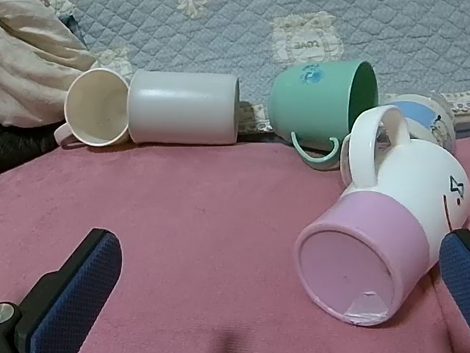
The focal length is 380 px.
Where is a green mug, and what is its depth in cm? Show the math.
Location: (319, 102)
Opposite edges: (292, 145), (346, 61)
Apparent size = √((346 - 292)² + (145 - 61)²) = 100 px
Real size ≈ 9.3 cm
Depth = focal length × real size / apparent size = 380 × 9.3 / 100 = 35.3 cm
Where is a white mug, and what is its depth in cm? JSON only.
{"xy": [95, 109], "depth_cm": 37.8}
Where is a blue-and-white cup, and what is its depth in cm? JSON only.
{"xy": [431, 121], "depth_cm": 28.4}
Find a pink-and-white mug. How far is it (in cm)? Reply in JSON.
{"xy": [381, 235], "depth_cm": 16.3}
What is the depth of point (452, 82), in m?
0.437
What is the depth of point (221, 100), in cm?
37.1
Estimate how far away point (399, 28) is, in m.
0.464
